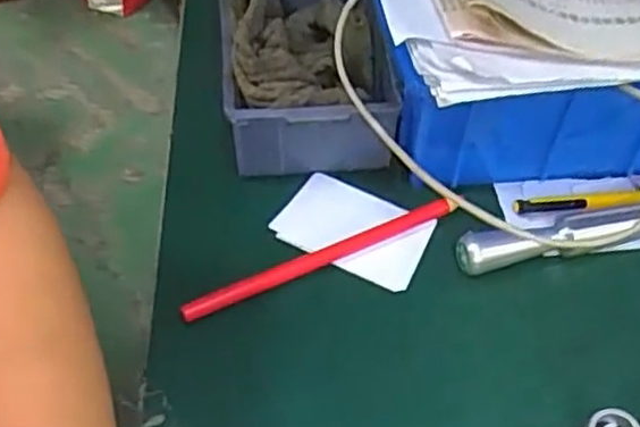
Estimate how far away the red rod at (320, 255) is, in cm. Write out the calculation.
Edges: (180, 317), (450, 204)
Real size ≈ 15.8 cm
Size in the image = √((450 - 180)² + (317 - 204)²) = 293 px
Focal length ≈ 730 px
Depth = focal length · real size / size in the image = 730 · 15.8 / 293 = 39.4 cm
